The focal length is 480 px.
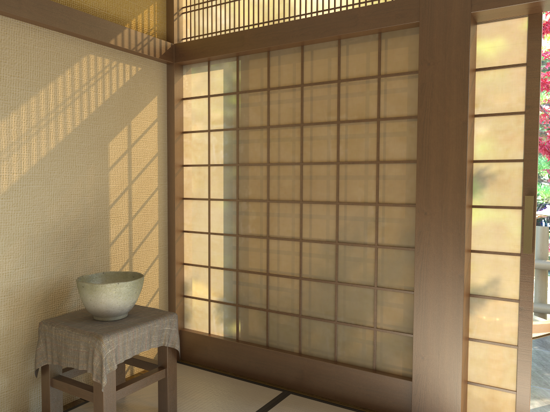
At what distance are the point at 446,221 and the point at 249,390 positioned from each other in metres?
1.64

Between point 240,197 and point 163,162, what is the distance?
26.4 inches

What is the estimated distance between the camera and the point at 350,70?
2.88m

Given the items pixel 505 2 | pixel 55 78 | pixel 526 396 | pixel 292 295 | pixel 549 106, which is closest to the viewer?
pixel 505 2

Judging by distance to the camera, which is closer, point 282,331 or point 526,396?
point 526,396

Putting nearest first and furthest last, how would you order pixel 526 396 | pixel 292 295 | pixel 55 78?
pixel 526 396 < pixel 55 78 < pixel 292 295

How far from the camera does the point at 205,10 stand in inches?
135

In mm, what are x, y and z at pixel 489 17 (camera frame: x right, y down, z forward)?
(1126, -990, 2499)

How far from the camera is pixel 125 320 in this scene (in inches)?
102

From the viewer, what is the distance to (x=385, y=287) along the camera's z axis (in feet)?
9.25

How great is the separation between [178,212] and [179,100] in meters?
0.84

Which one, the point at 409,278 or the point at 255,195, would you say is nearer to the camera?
the point at 409,278

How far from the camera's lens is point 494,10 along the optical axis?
7.89 ft

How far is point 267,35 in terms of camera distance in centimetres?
307

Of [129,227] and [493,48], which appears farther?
[129,227]

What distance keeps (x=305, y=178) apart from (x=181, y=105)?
46.4 inches

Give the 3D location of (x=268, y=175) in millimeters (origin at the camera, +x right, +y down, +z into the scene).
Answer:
(-45, -204, 3208)

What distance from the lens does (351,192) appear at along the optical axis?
291cm

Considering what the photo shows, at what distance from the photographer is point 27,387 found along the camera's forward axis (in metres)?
2.69

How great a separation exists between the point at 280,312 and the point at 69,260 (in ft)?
4.52

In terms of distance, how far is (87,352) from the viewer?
237 centimetres

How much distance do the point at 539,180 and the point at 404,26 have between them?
20.7 feet

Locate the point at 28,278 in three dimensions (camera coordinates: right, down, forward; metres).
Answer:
(-1.38, 0.41, 2.67)
